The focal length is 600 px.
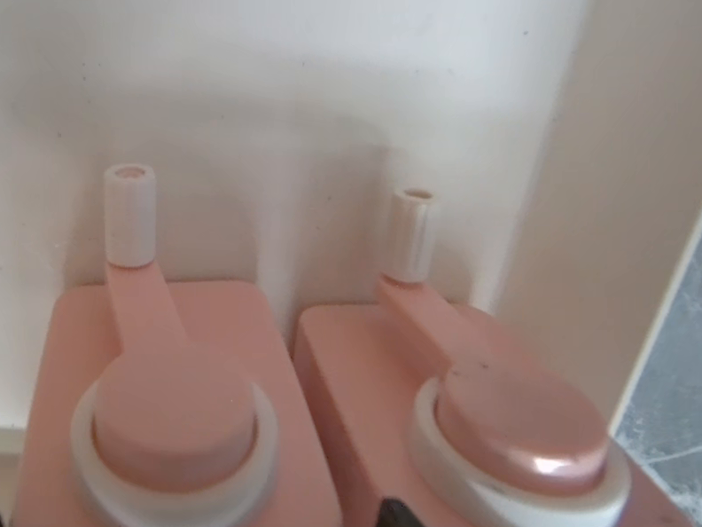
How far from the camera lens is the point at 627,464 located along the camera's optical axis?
0.410ft

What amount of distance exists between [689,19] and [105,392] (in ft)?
0.433

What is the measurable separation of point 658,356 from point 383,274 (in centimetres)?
10.6

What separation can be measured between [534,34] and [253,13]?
6.8cm

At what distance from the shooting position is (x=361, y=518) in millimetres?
117

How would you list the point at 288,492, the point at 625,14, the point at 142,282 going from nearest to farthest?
the point at 288,492 < the point at 142,282 < the point at 625,14

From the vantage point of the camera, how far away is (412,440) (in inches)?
4.82

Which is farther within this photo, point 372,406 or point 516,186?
point 516,186

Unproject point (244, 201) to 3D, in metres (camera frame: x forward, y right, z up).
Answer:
(0.149, -0.028, 0.015)

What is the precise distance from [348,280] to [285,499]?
0.244 feet

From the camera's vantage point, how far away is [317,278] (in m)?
0.164

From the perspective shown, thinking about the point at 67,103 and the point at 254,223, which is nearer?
the point at 67,103

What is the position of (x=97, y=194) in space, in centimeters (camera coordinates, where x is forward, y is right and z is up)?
(13.7, -6.3, 1.6)

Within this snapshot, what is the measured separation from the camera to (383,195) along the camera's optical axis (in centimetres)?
16.0

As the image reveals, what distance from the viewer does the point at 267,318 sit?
143 mm

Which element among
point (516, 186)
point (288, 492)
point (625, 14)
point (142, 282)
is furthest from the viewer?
point (516, 186)

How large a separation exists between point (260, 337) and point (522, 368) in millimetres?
52

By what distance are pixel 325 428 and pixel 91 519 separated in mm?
54

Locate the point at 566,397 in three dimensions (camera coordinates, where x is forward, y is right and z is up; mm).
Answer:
(125, 36, -22)

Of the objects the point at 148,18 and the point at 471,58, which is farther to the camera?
the point at 471,58

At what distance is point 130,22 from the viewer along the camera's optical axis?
12.3 centimetres

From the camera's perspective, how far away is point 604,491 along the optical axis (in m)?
0.117

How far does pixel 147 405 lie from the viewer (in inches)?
3.70
